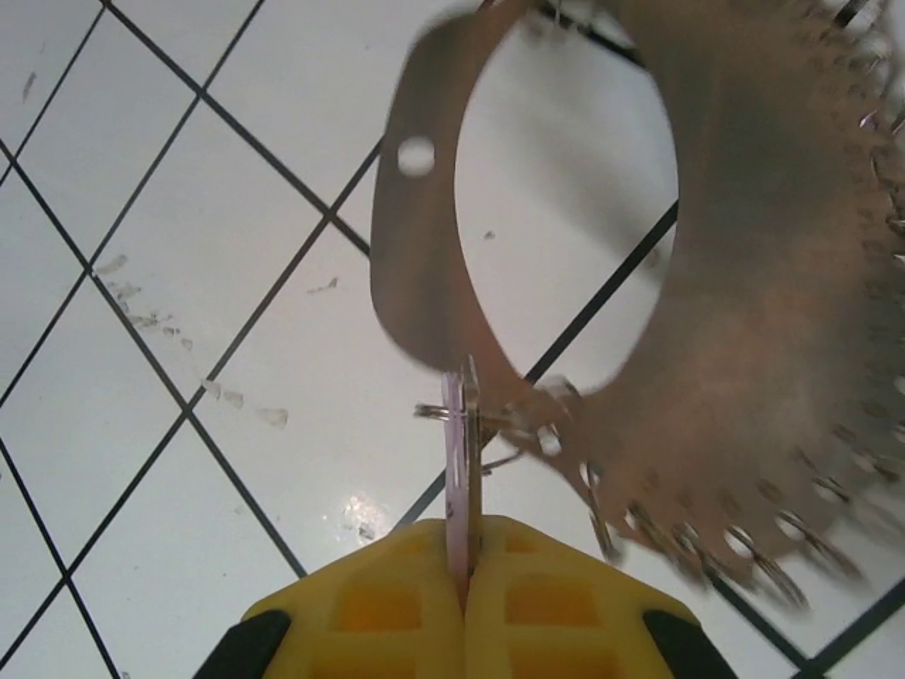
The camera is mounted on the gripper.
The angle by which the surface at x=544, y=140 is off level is 0°.
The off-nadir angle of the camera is 25°.
